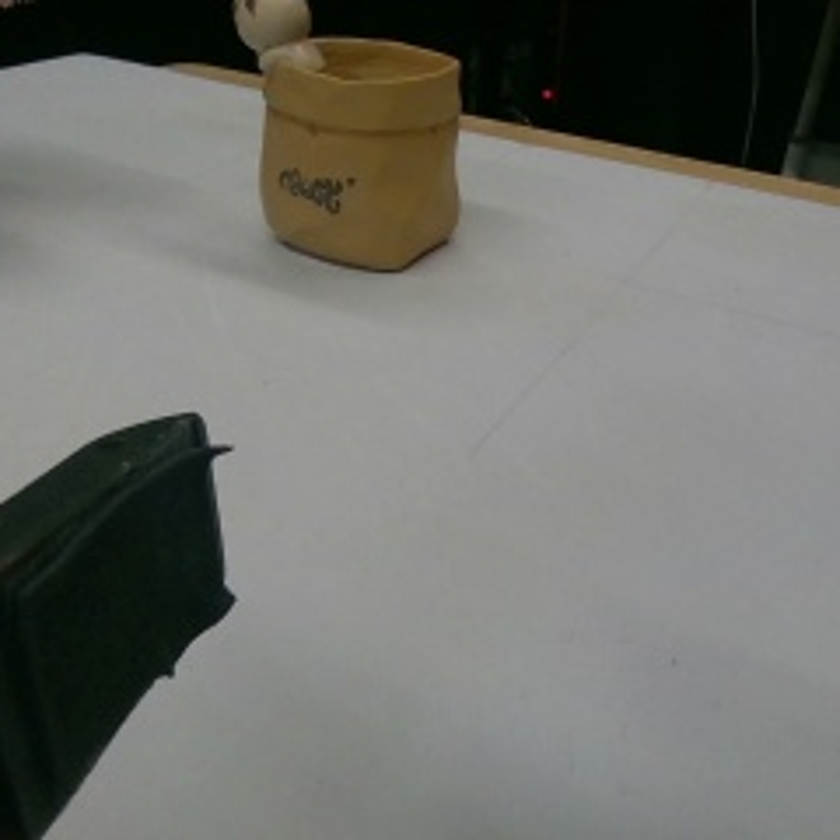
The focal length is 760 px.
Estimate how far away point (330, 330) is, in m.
0.280
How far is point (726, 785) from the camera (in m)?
0.149
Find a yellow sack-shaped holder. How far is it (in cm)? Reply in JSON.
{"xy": [362, 201], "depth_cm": 30.0}
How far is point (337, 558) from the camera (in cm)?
19.1
